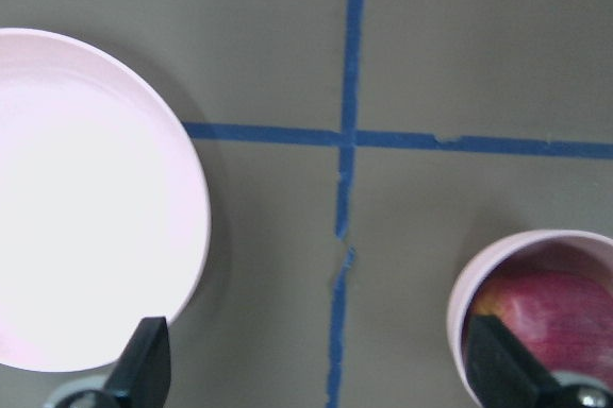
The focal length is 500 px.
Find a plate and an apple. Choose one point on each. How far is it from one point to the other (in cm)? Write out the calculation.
Plate: at (70, 194), depth ≈ 30.8 cm
Apple: at (560, 311), depth ≈ 27.4 cm
Difference in the image plane ≈ 29.1 cm
Depth difference = 30.8 − 27.4 = 3.4 cm
Total distance = √(difference in the image plane² + depth difference²) = √(29.1² + 3.4²) = 29.3 cm
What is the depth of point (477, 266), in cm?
28.5
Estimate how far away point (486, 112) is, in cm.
30.8
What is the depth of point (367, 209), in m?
0.318
